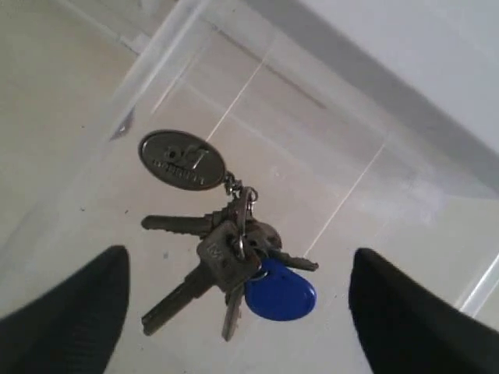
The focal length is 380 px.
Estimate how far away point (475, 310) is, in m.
0.38
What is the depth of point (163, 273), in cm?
30.9
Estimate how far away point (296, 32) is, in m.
0.10
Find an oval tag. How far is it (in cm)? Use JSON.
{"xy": [177, 157], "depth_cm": 16.3}
